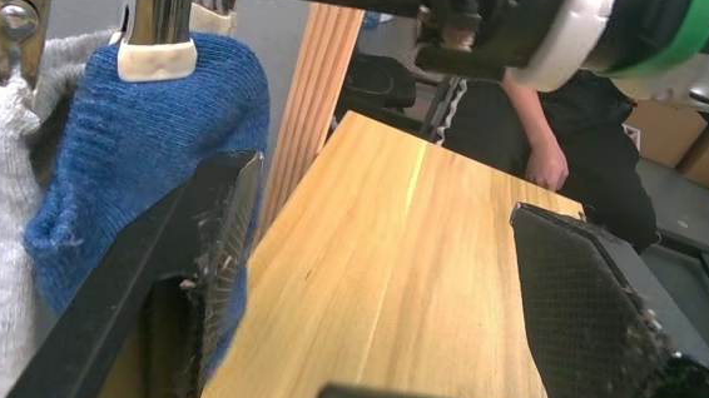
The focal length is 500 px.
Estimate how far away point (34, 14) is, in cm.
8.1
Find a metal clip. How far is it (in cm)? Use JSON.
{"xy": [10, 41], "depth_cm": 8.0}
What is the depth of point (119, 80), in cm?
9.1
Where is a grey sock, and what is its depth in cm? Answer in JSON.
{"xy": [10, 139], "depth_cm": 8.3}
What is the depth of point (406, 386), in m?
0.274
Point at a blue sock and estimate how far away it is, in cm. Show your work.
Position in the image: (138, 137)
Endpoints: (32, 218), (247, 49)
Size in the image = √((247 - 32)² + (218 - 49)²) = 273 px
Real size ≈ 5.1 cm
Depth = focal length × real size / size in the image = 500 × 5.1 / 273 = 9.3 cm
